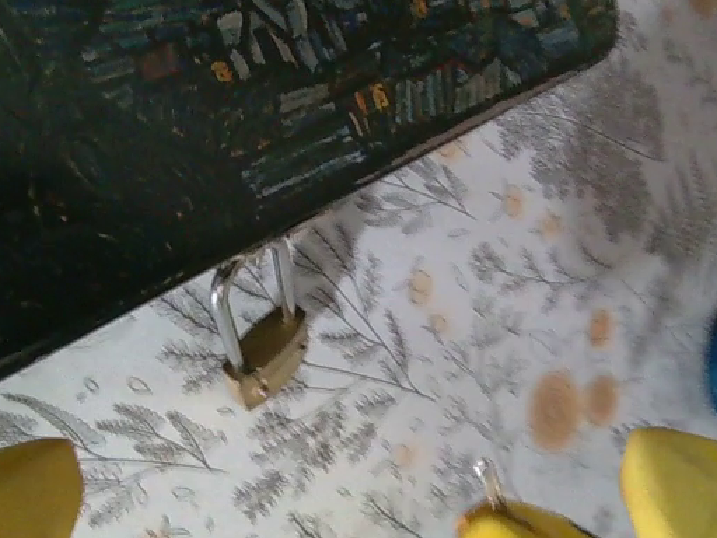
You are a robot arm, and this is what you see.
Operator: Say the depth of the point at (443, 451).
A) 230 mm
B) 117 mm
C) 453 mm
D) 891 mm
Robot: A
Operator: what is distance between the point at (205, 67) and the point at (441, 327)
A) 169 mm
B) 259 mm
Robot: A
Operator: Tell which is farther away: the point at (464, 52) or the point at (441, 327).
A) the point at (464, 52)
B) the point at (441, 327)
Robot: B
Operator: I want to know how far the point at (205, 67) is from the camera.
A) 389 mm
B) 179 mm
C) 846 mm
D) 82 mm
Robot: D
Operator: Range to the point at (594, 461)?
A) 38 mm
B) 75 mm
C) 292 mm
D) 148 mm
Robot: C
